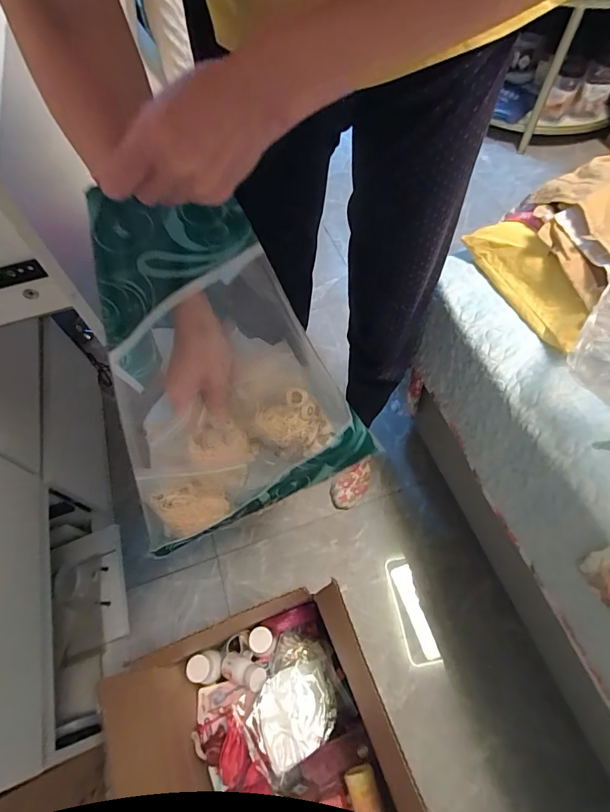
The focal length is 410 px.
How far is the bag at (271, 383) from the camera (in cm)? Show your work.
Endpoints: (94, 186), (249, 515)
True size ~ 35.8 cm
Apparent size = sqrt((249 - 94)**2 + (515 - 186)**2) = 364 px
Depth = focal length * true size / apparent size = 410 * 35.8 / 364 = 40.3 cm
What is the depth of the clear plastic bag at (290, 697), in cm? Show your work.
Endpoints: (322, 646), (271, 770)
True size ~ 21.5 cm
Apparent size = sqrt((322 - 271)**2 + (770 - 646)**2) = 134 px
Depth = focal length * true size / apparent size = 410 * 21.5 / 134 = 65.8 cm
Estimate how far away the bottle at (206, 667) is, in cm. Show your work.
Endpoints: (185, 667), (221, 667)
True size ~ 6.1 cm
Apparent size = 221 - 185 = 36 px
Depth = focal length * true size / apparent size = 410 * 6.1 / 36 = 69.5 cm
